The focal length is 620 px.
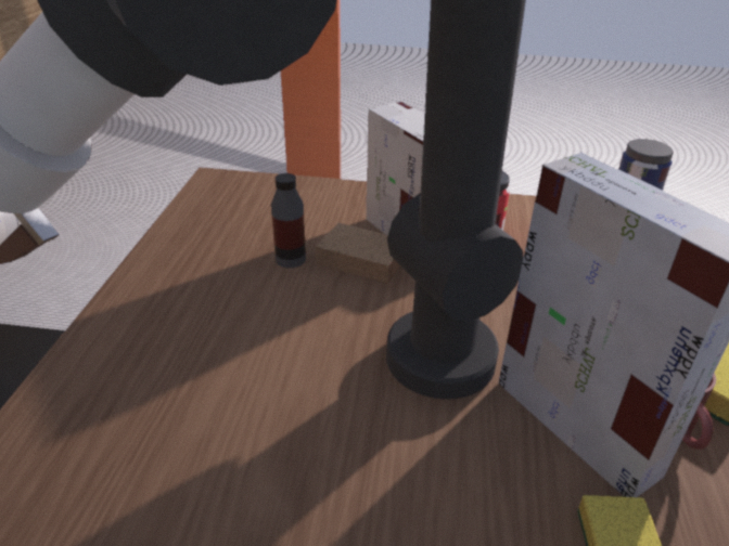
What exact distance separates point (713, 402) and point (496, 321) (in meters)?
0.276

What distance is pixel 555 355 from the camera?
0.645 m

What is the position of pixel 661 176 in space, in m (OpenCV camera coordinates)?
(0.488, -0.159, 1.002)

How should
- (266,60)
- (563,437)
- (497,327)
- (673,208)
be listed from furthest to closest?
(497,327), (563,437), (673,208), (266,60)

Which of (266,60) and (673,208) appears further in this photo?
(673,208)

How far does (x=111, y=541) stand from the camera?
58.0cm

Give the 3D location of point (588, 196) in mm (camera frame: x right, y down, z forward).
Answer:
(199, -68, 543)

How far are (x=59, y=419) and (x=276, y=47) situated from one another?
571 mm

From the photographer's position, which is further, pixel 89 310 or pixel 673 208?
pixel 89 310

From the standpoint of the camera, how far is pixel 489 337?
0.766 meters

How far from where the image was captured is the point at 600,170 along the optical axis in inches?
22.42

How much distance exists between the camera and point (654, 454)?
57.8 cm

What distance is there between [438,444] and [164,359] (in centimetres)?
35.6

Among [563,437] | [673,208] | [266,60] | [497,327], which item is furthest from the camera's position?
[497,327]

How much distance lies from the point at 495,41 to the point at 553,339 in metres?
0.306

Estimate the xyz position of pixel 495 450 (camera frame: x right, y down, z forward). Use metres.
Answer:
(0.143, 0.193, 0.669)

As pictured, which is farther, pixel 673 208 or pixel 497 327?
pixel 497 327

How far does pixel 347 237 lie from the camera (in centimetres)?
95.1

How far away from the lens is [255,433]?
2.242 feet

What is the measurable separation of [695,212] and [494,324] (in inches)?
14.43

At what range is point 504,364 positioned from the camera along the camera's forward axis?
28.58 inches

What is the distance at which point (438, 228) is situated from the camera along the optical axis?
62.7 centimetres

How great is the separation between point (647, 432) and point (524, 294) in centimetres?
18.0
